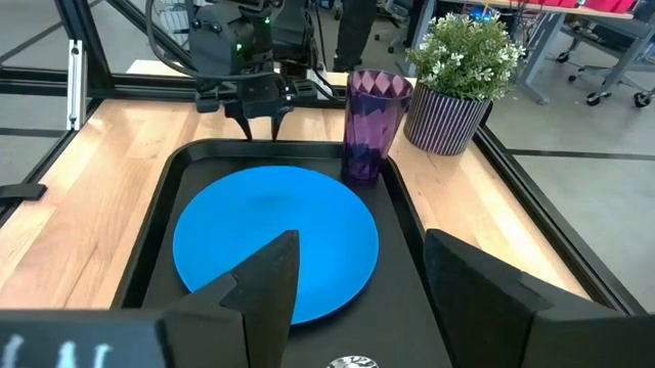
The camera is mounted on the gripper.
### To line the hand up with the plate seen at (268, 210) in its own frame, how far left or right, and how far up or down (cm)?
9.0 centimetres to the left, 12.4 centimetres down.

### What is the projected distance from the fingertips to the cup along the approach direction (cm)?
34.6 centimetres.

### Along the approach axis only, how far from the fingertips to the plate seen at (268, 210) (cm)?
30.8 centimetres.

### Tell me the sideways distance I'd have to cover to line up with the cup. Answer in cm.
5.1 centimetres to the right.

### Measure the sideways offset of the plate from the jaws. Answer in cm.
9.0 centimetres to the left.

